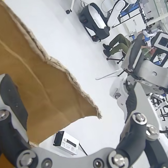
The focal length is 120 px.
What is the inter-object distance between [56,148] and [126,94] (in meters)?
1.020

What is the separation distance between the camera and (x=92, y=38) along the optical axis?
2.504 metres

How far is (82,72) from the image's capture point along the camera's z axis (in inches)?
74.14

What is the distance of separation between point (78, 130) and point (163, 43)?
1.367 meters

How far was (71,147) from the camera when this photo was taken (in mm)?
1165

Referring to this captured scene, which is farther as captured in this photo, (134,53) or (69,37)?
(69,37)

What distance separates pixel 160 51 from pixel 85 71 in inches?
66.88

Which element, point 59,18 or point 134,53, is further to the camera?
point 59,18

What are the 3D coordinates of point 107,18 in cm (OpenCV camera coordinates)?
(47.2, -132.2, 243.8)

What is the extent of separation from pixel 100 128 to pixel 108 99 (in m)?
0.659

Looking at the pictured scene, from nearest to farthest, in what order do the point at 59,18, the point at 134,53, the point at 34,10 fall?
the point at 134,53
the point at 34,10
the point at 59,18

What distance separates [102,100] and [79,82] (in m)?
0.615

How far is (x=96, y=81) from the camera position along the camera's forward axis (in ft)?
7.161

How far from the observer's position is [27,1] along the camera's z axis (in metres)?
1.333

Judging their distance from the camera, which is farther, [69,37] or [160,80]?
[69,37]

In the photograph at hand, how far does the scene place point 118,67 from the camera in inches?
137.01

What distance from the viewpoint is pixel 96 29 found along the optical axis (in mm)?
2301

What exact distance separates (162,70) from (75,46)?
5.960ft

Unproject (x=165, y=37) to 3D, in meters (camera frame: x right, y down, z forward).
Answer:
(0.176, -0.100, 0.270)

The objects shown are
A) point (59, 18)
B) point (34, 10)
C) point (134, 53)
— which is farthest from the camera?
point (59, 18)

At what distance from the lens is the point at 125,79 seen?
312 mm

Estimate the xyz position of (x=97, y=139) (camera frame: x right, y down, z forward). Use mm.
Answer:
(189, 752, 1714)

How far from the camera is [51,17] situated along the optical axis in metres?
1.634
